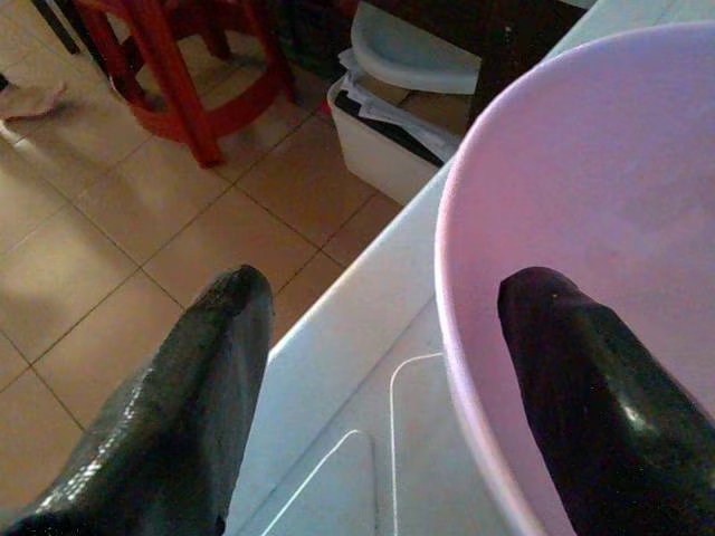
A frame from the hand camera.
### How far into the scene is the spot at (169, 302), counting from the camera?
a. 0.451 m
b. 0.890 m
b. 0.890 m

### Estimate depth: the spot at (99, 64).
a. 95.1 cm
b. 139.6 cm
a. 95.1 cm

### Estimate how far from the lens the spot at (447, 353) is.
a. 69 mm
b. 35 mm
a. 69 mm

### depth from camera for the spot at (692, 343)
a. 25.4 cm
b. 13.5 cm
b. 13.5 cm

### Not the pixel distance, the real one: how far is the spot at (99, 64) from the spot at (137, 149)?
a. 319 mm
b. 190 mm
b. 190 mm

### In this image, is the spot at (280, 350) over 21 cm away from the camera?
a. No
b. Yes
a. No

